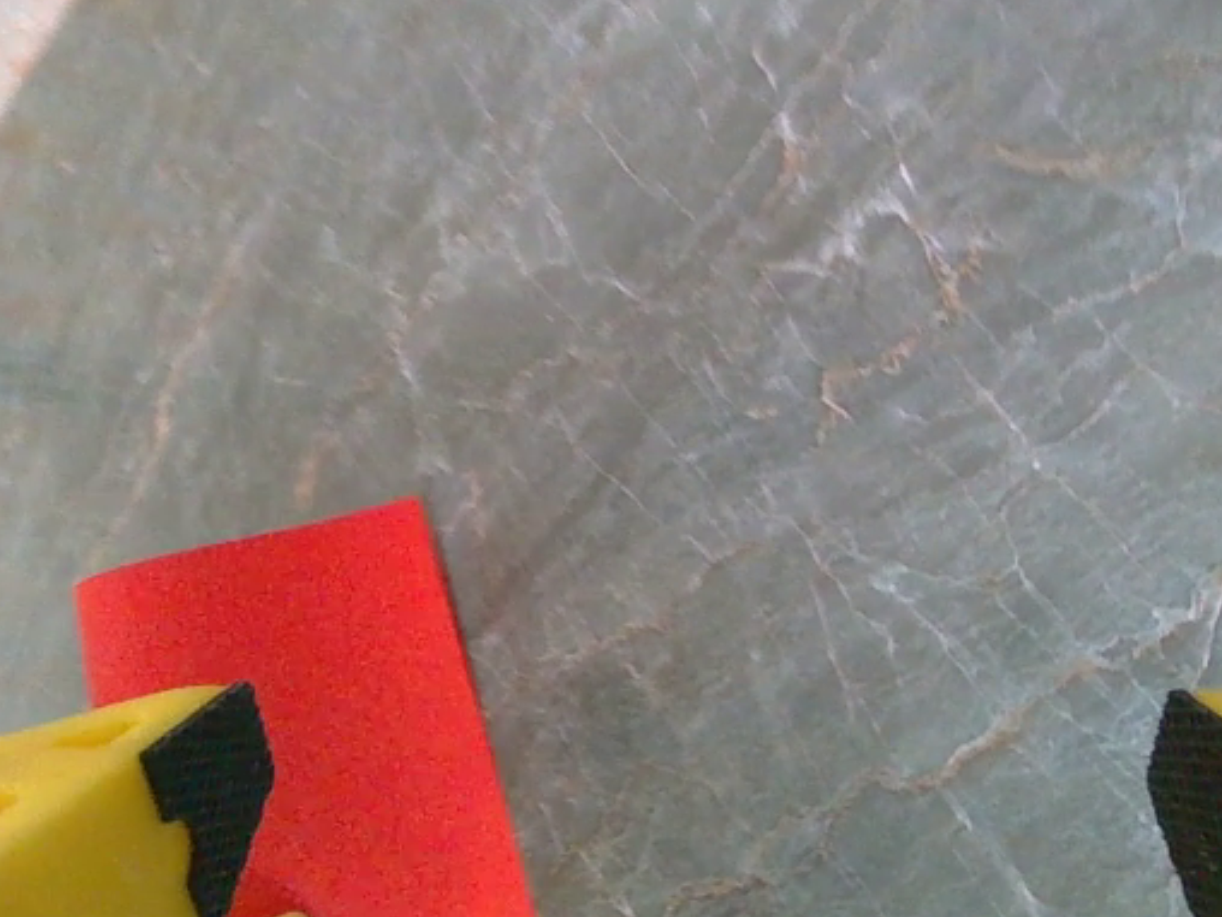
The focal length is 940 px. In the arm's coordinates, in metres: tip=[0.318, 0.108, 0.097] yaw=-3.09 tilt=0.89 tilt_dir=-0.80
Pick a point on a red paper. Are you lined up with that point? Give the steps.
Red paper: pixel (386, 836)
Where the gripper would land if lowered straight down: (1025, 658)
Gap right in the image ≈ -0.150 m
Gap up in the image ≈ -0.050 m
Image right, in the arm's axes = (cos(yaw), sin(yaw)) = (cos(-3.09), sin(-3.09)) = (-0.999, -0.052)
Image up, in the arm's axes = (-sin(yaw), cos(yaw)) = (0.052, -0.999)
Move = gap right * image right + gap up * image up = -0.150 * (-0.999, -0.052) + (-0.050) * (0.052, -0.999) = (0.147, 0.058) m
Target = tip + move = (0.318, 0.108) + (0.147, 0.058) = (0.465, 0.166) m
Distance to move = sqrt(0.147^2 + 0.058^2) = 0.158 m
Lined up (within 0.02 m)? 0.158 >= 0.02, so no
